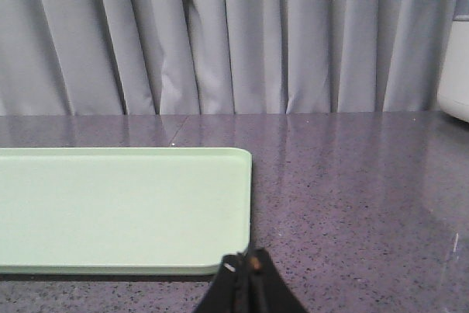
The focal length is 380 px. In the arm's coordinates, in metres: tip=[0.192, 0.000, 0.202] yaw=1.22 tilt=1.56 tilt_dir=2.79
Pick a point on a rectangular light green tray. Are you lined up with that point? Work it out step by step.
Rectangular light green tray: pixel (116, 210)
Going straight down, the gripper lands: below the image
Offset right in the image ~ -0.128 m
Offset up in the image ~ 0.235 m
Image right, in the arm's axes = (cos(yaw), sin(yaw)) = (cos(1.22), sin(1.22)) = (0.344, 0.939)
Image up, in the arm's axes = (-sin(yaw), cos(yaw)) = (-0.939, 0.344)
Move = offset right * image right + offset up * image up = -0.128 * (0.344, 0.939) + 0.235 * (-0.939, 0.344) = (-0.265, -0.039) m
Target = tip + move = (0.192, 0.000) + (-0.265, -0.039) = (-0.073, -0.039) m
Length of the move = sqrt((-0.265)**2 + (-0.039)**2) = 0.268 m
Lined up (within 0.02 m)? 0.268 >= 0.02, so no
